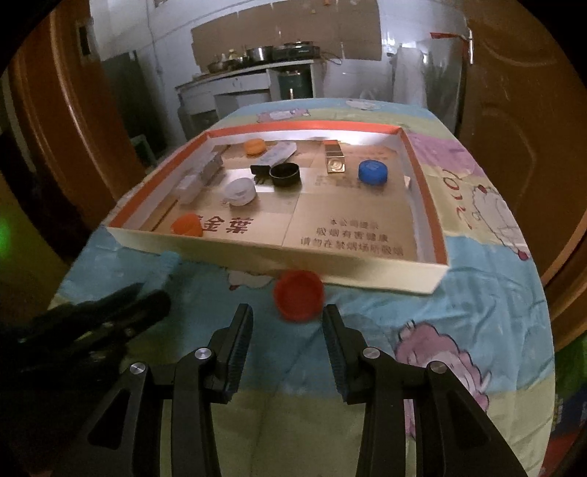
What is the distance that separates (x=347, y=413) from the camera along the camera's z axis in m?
0.093

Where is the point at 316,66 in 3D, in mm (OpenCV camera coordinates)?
(193, -1322, 1212)

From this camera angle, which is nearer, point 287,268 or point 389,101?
point 287,268

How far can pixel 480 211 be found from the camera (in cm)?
17.2

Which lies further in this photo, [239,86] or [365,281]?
[239,86]

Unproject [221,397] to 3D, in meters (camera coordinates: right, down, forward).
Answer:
(-0.023, 0.051, 0.064)

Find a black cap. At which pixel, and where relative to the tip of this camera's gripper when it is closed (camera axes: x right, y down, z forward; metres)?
[285, 175], offset (-0.005, -0.114, 0.094)

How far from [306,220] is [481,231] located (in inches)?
6.63

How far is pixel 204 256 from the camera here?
6.42 inches

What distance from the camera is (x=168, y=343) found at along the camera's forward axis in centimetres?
13.1

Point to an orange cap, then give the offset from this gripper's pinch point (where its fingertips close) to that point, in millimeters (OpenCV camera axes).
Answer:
(188, 225), offset (-92, -60, 60)

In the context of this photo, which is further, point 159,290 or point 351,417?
point 159,290

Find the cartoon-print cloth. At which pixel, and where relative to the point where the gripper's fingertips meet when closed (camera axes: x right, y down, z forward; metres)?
[477,312], offset (0.128, 0.005, -0.018)

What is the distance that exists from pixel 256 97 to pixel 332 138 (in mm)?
1830

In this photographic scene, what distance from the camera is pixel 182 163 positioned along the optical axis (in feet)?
0.926

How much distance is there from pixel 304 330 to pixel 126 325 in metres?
0.102

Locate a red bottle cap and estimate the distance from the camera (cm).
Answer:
(299,295), 13.6 cm

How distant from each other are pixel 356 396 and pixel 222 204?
0.667 feet

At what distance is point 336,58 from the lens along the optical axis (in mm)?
1358

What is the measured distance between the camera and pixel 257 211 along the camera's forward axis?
0.202 meters

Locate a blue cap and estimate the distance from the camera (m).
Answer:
[373, 171], 0.197 m

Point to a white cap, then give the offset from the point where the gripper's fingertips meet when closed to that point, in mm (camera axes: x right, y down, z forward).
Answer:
(240, 191), offset (-48, -95, 83)

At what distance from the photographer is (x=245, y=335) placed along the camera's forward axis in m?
0.098
